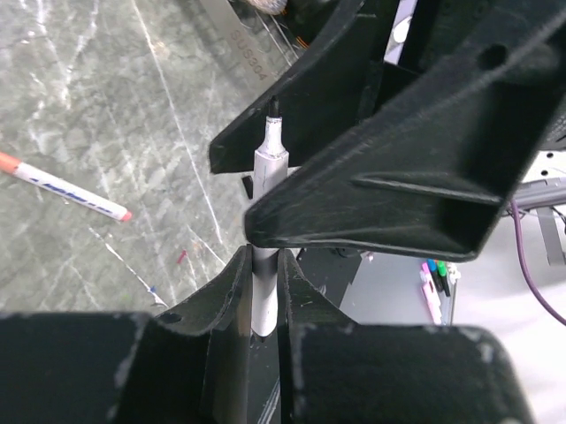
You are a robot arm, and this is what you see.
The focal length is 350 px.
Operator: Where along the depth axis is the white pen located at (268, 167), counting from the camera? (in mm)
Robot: 112 mm
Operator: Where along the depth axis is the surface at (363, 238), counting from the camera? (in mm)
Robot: 115 mm
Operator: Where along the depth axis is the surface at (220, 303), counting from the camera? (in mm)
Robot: 88 mm
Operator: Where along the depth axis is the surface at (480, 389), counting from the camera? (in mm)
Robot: 30 mm
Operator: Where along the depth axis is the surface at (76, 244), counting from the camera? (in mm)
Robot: 286 mm
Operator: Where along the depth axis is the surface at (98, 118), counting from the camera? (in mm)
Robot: 322 mm
